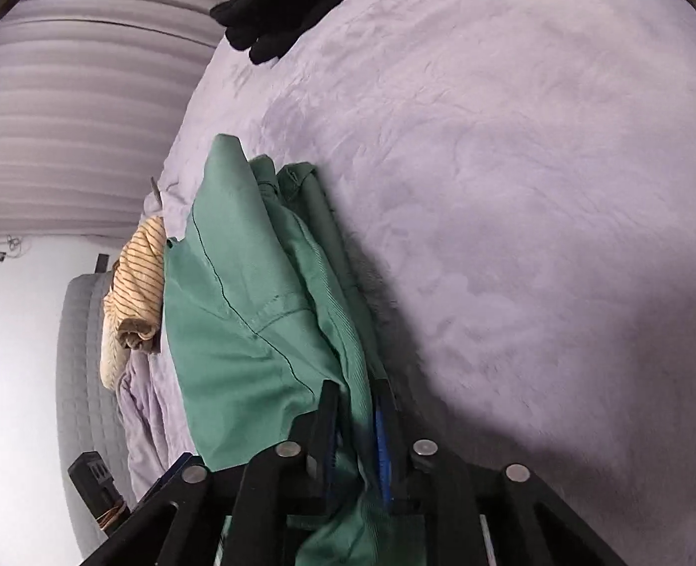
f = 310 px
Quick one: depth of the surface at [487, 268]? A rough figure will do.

Looks like 4 inches.

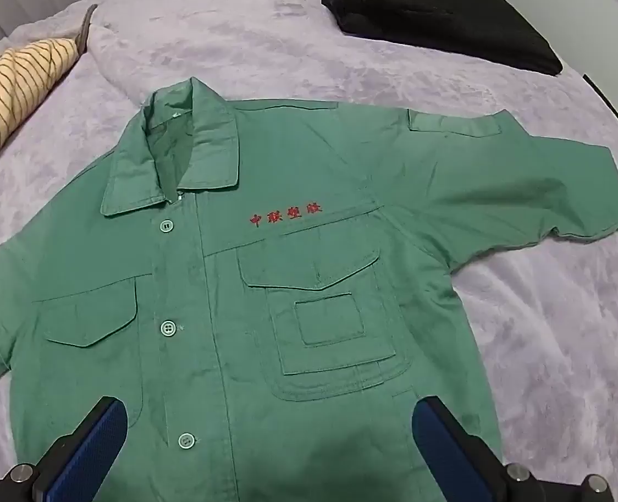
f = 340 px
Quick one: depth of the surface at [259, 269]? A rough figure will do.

Looks like 12 inches.

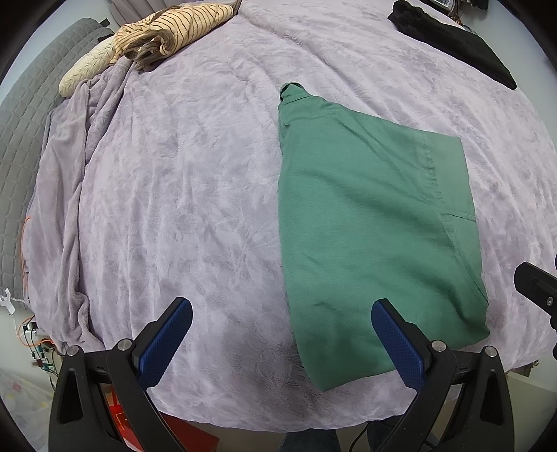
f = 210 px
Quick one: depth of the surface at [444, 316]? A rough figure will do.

Looks like 7 inches.

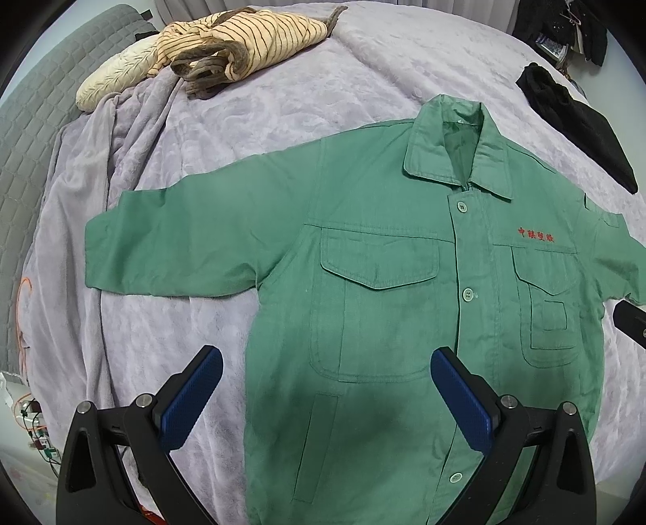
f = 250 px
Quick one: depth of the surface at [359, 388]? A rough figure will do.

Looks like 9 inches.

